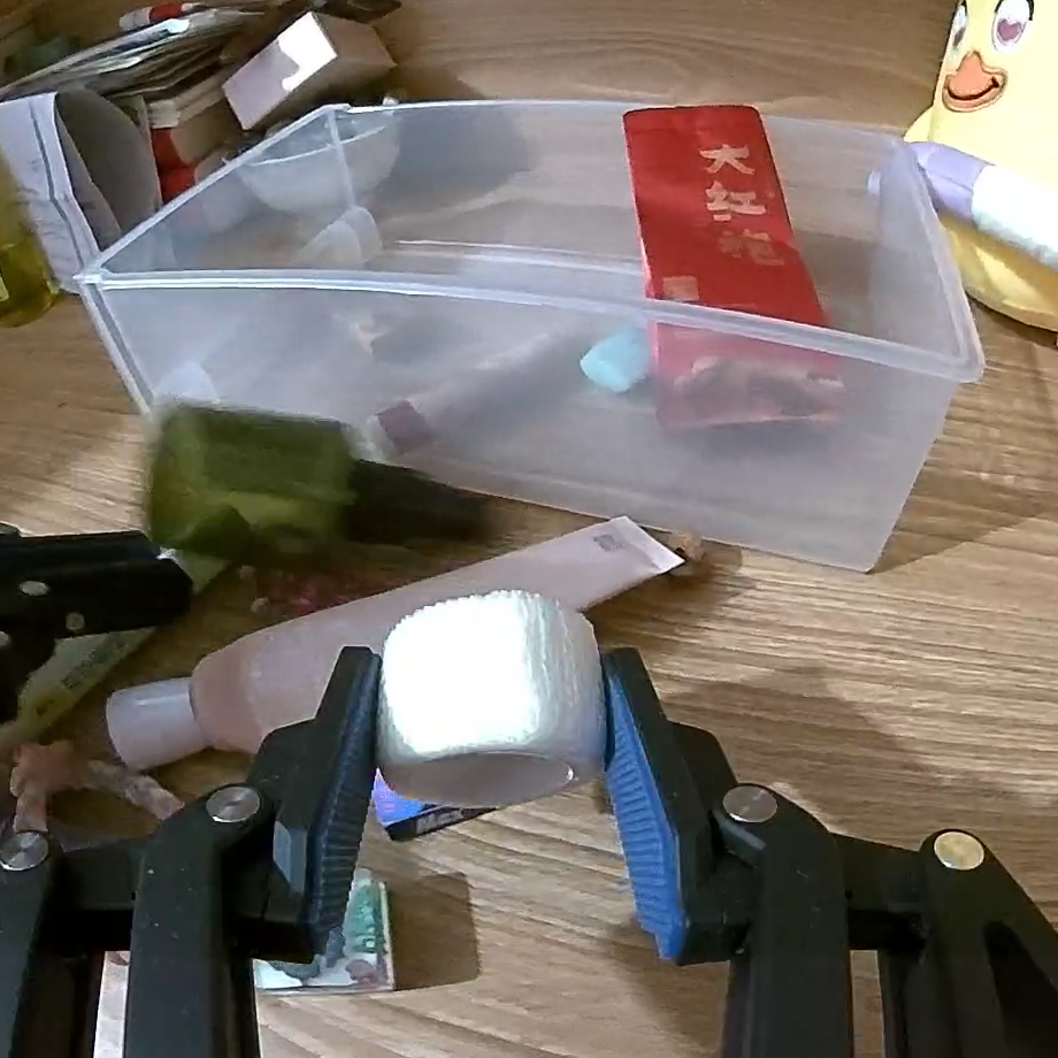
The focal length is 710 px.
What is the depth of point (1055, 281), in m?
0.185
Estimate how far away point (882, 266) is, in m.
0.224
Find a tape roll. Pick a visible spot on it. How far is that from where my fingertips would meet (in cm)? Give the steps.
Where the fingertips would meet: at (490, 690), depth ≈ 12.9 cm
Tape roll: at (492, 684), depth ≈ 9.9 cm
Ahead = object depth − fingertip depth = 9.9 − 12.9 = -3.0 cm
Right of the fingertips ≈ 0.0 cm
Down from the fingertips ≈ -0.9 cm
Straight-line distance = √(ahead² + right² + down²) = √((-3.0)² + 0.0² + (-0.9)²) = 3.1 cm
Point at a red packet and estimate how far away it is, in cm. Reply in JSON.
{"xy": [703, 170], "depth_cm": 22.7}
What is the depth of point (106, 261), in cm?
20.6
